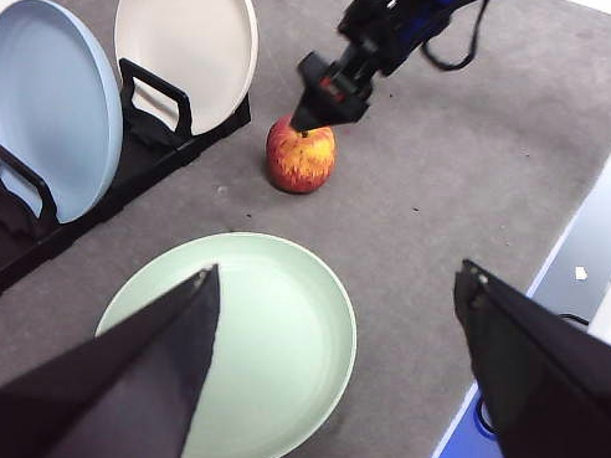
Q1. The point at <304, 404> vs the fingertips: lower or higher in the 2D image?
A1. The point at <304, 404> is lower in the 2D image.

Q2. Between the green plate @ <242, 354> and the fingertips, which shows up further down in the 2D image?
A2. In the 2D image, the green plate @ <242, 354> appears further down.

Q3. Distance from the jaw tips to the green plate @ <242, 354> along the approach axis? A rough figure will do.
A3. 25 centimetres from the fingertips.

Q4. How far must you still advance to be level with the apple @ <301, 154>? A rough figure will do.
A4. About 39 centimetres, forward only.

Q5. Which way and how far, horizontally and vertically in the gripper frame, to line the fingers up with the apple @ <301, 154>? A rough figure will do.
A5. Move the gripper 4 centimetres left and 10 centimetres down.

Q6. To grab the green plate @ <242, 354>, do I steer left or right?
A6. Left, no doubt.

